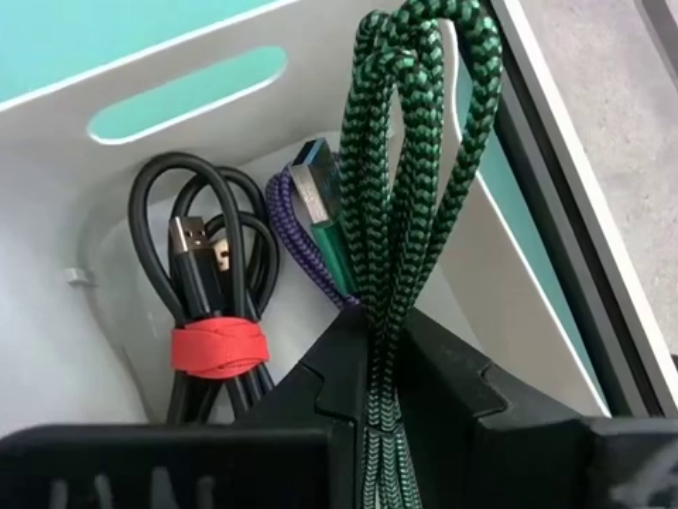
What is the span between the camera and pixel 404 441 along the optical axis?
0.320ft

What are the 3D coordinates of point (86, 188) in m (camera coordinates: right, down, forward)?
(-0.081, -0.021, 0.148)

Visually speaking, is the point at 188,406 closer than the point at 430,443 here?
No

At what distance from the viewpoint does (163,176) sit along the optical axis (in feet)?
0.538

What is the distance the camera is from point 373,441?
9.8 centimetres

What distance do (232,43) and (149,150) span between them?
4.6 centimetres

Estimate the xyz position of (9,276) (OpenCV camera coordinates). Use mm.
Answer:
(-91, 6, 127)

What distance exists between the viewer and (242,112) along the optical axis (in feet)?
0.497

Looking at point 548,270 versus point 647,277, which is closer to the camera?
point 548,270

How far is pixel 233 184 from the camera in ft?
0.567

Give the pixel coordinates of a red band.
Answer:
[219,348]

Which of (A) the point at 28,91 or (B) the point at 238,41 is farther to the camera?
(A) the point at 28,91

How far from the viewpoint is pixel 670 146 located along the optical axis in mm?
1086

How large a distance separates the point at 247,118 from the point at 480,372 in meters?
0.121

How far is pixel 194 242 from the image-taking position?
0.500ft

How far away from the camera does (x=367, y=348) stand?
0.090 m

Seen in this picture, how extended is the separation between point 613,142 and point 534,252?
1083 millimetres

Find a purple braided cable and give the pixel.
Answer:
(307, 248)

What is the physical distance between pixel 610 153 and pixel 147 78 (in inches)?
47.14
